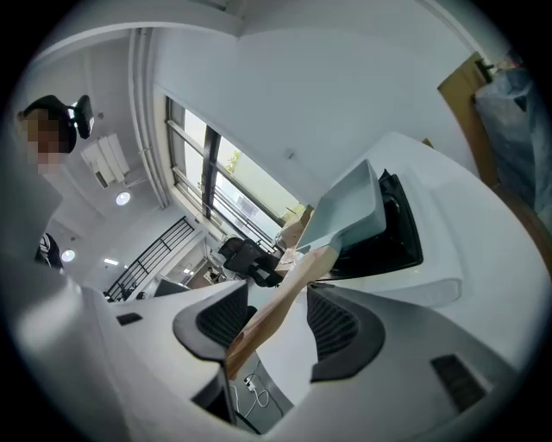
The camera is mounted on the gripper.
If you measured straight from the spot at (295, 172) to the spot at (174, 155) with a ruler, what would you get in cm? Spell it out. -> four hundred nine centimetres
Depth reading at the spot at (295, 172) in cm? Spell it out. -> one hundred thirty-nine centimetres
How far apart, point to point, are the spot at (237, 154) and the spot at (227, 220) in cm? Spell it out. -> two hundred twenty-three centimetres
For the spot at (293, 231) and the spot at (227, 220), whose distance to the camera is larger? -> the spot at (227, 220)
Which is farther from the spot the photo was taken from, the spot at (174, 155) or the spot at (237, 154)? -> the spot at (174, 155)
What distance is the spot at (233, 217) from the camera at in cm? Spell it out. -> three hundred forty-nine centimetres
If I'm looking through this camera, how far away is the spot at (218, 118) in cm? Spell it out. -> one hundred thirty-six centimetres
